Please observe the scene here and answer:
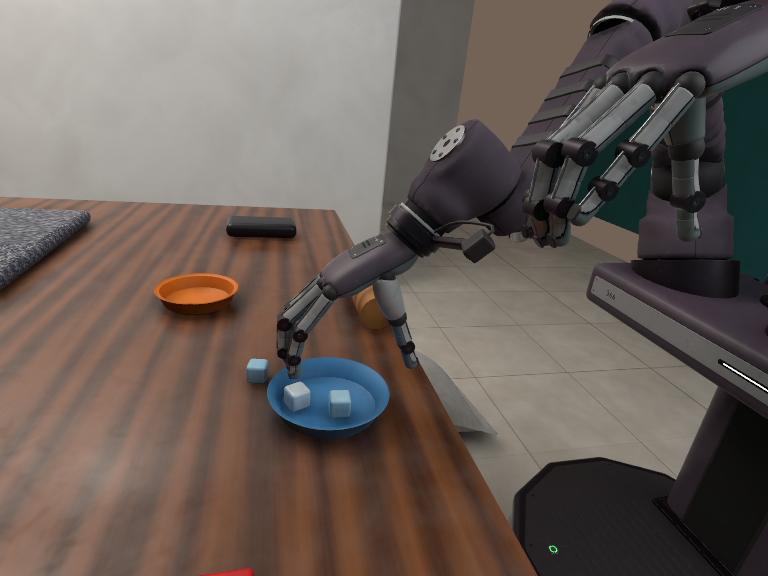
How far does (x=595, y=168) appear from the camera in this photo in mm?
5495

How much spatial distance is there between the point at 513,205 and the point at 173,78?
85.56 inches

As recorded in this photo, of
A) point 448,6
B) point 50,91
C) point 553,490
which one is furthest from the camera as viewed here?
point 448,6

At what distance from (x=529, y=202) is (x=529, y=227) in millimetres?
29

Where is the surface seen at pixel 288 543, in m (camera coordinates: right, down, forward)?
(-0.078, 0.209, 0.375)

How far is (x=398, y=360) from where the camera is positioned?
653mm

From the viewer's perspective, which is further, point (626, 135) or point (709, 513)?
point (626, 135)

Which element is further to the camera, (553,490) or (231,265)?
(553,490)

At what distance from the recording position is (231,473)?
1.432 ft

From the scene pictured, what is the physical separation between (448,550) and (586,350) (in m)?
2.174

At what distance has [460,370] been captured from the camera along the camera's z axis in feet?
6.681

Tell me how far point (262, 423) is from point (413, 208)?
28.5cm

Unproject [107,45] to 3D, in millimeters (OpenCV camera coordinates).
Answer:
(-1213, -1064, 2016)

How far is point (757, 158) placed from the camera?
3685 millimetres

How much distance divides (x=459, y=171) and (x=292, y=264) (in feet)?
1.944

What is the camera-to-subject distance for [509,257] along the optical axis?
3.665 m

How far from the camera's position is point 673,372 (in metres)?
2.203

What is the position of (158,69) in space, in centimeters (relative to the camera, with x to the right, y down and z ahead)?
(-102.8, -99.6, 209.4)

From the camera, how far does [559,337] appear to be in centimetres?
243.3

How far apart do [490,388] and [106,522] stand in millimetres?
1707

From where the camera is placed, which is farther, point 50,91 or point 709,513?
point 50,91

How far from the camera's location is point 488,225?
41.7 centimetres

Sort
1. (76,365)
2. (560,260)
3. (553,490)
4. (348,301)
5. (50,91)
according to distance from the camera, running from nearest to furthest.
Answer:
(76,365), (348,301), (553,490), (50,91), (560,260)
